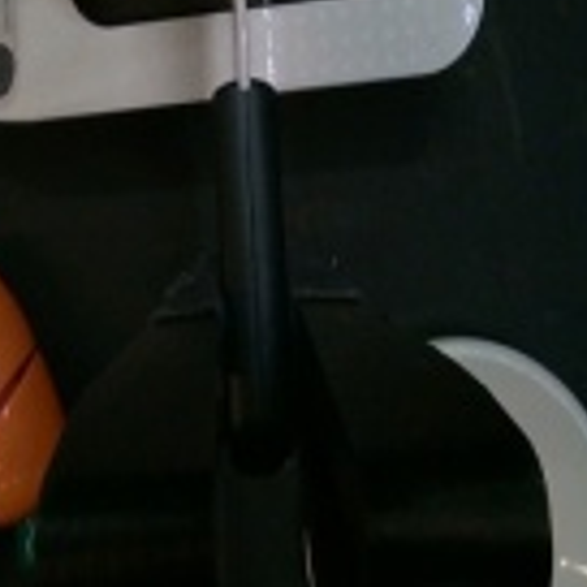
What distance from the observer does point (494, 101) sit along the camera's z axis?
0.229 m

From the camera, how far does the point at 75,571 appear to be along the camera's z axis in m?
0.071

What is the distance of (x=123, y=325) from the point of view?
0.748ft

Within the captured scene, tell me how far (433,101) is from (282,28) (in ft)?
0.187

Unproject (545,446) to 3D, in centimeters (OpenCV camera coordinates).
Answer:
(7.7, 3.5, 22.3)

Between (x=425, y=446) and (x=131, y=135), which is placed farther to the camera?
(x=131, y=135)

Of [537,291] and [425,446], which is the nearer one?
[425,446]

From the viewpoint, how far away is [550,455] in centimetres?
22.4

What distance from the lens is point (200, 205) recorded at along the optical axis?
227 millimetres

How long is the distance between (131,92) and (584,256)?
0.491 ft

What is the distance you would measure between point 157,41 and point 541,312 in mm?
138

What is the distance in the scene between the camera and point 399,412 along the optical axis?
3.34 inches

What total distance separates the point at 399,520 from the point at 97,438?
1.36 inches

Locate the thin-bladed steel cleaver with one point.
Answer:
(239, 23)

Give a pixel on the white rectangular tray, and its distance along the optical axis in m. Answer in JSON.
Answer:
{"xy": [205, 58], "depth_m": 0.203}

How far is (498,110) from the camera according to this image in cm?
22.9

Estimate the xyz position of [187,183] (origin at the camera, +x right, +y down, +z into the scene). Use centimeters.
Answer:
(-3.6, -2.8, 22.7)

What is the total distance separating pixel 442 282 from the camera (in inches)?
9.01
